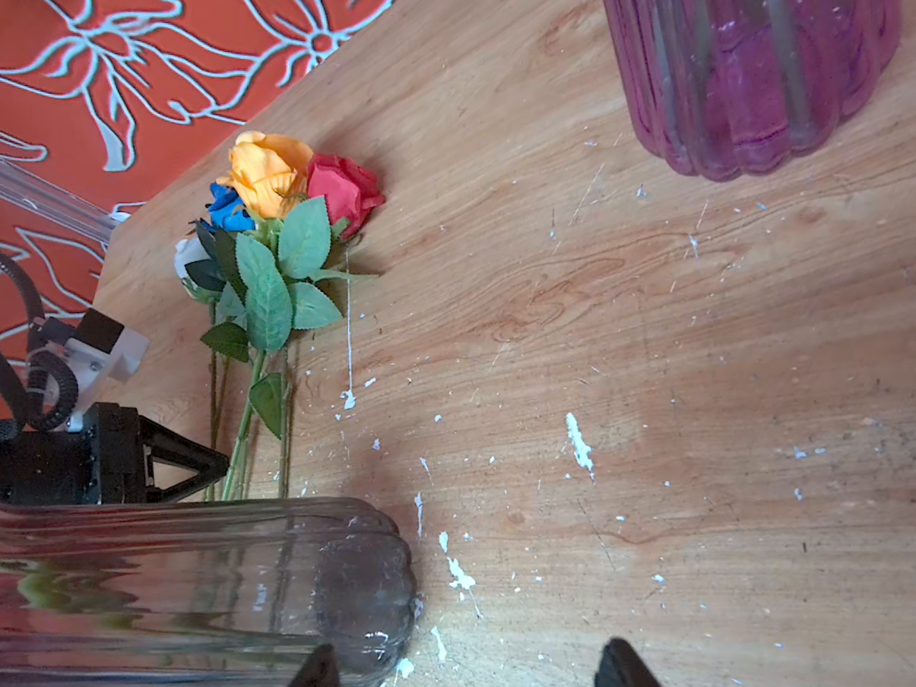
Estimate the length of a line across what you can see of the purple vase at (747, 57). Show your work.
True size ≈ 10.2 cm
Edges: (617, 57), (890, 57)
Size in pixels = 890 − 617 = 273 px
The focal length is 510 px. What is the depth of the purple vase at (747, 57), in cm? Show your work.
Depth = focal length × true size / size in pixels = 510 × 10.2 / 273 = 19.1 cm
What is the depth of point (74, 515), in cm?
18.3
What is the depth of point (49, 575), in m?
0.164
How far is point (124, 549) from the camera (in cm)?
18.3
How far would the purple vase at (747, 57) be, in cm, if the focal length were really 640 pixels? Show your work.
Depth = focal length × true size / size in pixels = 640 × 10.2 / 273 = 23.9 cm
